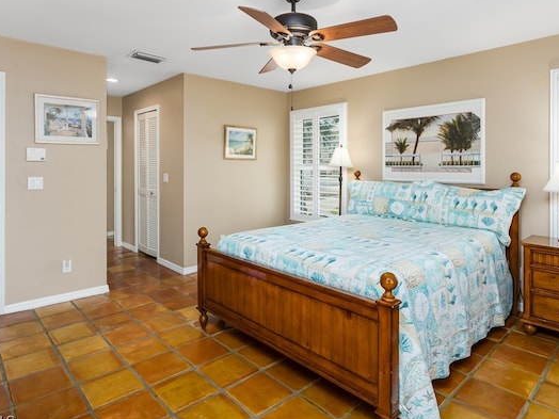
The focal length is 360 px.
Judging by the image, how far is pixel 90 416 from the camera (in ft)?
6.85

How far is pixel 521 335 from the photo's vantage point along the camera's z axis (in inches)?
121

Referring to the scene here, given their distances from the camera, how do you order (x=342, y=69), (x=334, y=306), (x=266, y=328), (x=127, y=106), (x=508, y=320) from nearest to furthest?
(x=334, y=306)
(x=266, y=328)
(x=508, y=320)
(x=342, y=69)
(x=127, y=106)

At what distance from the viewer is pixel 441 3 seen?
8.77 feet

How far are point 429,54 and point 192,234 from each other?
3542 millimetres

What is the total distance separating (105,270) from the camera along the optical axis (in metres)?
4.16

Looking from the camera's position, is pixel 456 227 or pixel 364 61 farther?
pixel 456 227

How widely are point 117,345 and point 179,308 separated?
83 centimetres

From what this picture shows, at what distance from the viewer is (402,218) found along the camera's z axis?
13.0 feet

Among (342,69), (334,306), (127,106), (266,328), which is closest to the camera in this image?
(334,306)

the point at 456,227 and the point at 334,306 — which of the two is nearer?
the point at 334,306

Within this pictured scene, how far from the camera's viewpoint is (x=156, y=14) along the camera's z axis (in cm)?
290

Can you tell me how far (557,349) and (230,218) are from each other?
388 cm

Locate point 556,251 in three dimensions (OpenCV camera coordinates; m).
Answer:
(2.18, 0.33, 2.85)

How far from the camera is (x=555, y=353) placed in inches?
109

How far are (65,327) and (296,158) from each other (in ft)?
12.4

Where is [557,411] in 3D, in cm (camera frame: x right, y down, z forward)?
(160, 116, 210)

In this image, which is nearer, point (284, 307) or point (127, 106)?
point (284, 307)

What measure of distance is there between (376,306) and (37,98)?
12.2ft

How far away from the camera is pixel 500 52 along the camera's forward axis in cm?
360

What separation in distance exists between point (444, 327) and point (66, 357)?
269 cm

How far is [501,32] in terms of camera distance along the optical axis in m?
3.22

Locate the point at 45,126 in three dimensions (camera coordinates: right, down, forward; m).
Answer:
(-2.35, -0.84, 3.66)
